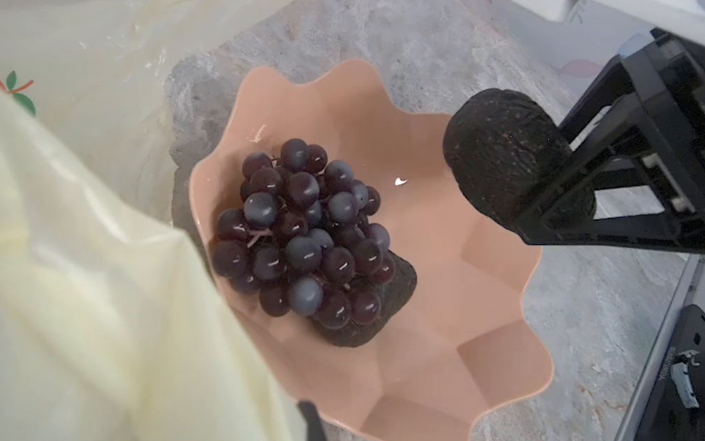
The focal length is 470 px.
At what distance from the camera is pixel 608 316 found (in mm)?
482

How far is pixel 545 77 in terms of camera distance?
64.6cm

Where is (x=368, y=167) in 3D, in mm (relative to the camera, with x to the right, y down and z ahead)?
(11, -43, 390)

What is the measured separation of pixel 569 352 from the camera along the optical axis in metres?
0.434

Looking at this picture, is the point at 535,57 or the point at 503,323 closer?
the point at 503,323

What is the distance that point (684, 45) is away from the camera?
200 millimetres

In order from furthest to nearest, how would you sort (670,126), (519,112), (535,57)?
(535,57), (519,112), (670,126)

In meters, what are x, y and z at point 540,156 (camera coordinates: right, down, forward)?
(0.088, -0.030, 0.236)

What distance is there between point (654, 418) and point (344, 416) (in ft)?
1.024

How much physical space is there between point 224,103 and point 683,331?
478 mm

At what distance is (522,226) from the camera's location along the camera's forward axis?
0.254m

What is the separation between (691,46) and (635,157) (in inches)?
1.81

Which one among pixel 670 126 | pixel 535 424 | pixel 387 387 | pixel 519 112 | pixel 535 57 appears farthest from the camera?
pixel 535 57

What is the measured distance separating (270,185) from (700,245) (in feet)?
0.638

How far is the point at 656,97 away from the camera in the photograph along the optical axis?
18.9 centimetres

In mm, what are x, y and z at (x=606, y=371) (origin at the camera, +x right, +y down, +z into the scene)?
(209, 114, 447)

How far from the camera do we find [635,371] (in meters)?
0.465

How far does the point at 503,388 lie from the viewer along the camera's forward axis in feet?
1.039

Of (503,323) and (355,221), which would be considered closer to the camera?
(355,221)

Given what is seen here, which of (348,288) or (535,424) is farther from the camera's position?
(535,424)

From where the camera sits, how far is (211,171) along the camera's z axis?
25.7 centimetres

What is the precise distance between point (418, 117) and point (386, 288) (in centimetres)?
16.7

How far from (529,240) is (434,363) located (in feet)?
0.366
